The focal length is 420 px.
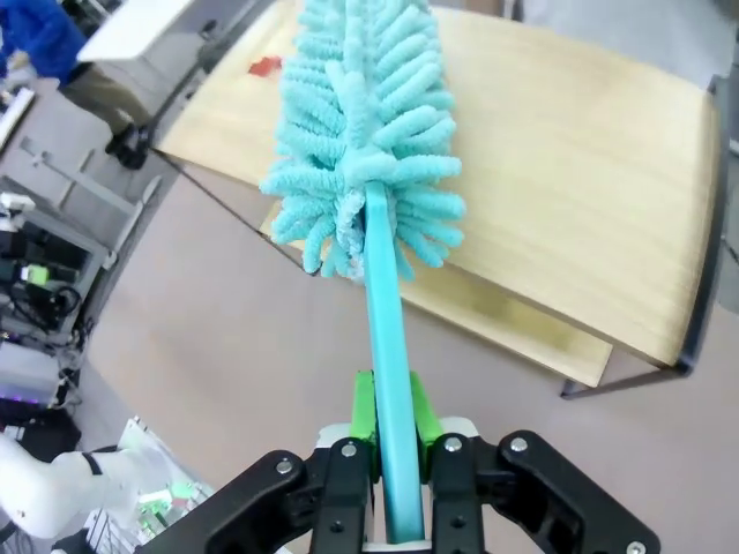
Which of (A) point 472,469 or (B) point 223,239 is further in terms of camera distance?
(B) point 223,239

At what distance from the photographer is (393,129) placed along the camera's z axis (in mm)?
152

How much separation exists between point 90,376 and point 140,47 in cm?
164.9

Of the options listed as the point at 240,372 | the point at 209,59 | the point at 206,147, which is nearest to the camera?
the point at 206,147

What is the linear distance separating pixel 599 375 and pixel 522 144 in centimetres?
23.0

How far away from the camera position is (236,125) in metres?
0.290

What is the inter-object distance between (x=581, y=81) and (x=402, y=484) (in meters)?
0.252

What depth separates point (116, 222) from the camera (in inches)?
82.41

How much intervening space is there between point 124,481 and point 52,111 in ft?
13.283

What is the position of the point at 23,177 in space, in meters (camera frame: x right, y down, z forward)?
(-2.838, -0.891, 2.442)

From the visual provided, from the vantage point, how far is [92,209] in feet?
7.233

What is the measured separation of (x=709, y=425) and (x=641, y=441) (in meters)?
0.111

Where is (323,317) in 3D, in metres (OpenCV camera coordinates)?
(-0.069, 0.046, 0.598)

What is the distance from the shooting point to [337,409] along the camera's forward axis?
55.4cm

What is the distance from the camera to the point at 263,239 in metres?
0.667

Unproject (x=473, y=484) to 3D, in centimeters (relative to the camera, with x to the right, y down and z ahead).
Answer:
(2.6, 5.1, 9.6)

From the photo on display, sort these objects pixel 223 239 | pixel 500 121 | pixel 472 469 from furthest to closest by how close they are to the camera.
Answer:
pixel 223 239, pixel 500 121, pixel 472 469

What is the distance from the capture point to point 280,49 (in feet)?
0.985

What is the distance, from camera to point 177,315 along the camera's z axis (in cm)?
67.6

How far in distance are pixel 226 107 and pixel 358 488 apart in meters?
0.303

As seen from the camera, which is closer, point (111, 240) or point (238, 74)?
point (238, 74)

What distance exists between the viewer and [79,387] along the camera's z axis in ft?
5.992

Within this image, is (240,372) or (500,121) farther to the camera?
(240,372)
